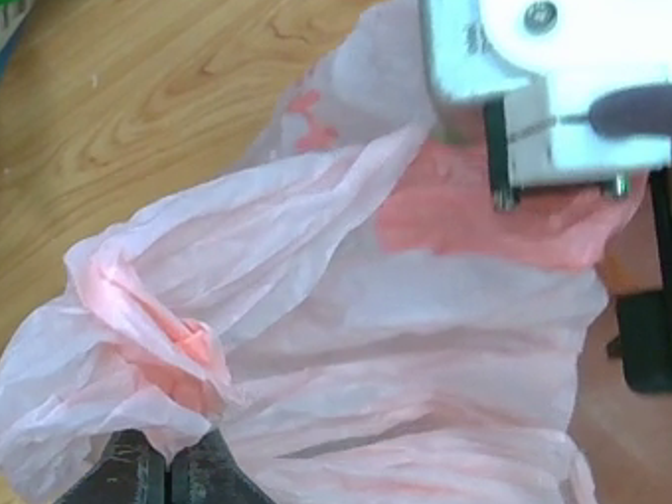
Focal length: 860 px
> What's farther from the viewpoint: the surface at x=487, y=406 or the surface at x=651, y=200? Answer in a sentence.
The surface at x=651, y=200 is farther.
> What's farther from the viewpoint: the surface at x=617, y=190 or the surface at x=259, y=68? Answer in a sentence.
The surface at x=259, y=68 is farther.
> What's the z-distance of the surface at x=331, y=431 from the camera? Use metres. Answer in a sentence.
Its depth is about 0.138m.
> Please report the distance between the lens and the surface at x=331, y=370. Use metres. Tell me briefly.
Roughly 0.142m from the viewpoint.
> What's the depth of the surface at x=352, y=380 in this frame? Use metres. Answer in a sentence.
It's about 0.143m away.
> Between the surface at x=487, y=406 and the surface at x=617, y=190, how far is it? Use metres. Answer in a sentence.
The distance is about 0.042m.
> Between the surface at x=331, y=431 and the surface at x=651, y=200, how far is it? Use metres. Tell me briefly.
Roughly 0.097m in a straight line.
